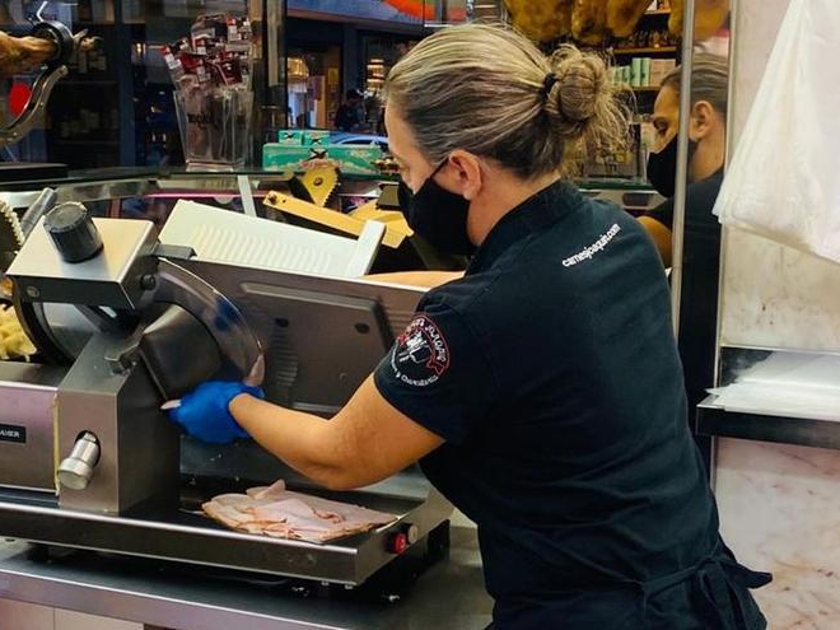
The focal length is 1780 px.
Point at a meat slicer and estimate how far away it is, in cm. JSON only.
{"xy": [153, 357], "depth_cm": 188.6}
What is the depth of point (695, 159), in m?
2.497
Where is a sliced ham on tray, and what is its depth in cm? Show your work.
Pixel: (293, 516)
Edges: (204, 505), (392, 521)
Apparent span = sqrt((392 - 204)^2 + (521 - 505)^2) = 189 px
Actual span ≈ 20.2 cm
Distance from the camera = focal length * actual span / apparent span = 1780 * 20.2 / 189 = 190.2 cm
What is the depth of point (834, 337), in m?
2.463
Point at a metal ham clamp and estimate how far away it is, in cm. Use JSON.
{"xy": [33, 106], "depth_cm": 322.7}
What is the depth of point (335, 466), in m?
1.825
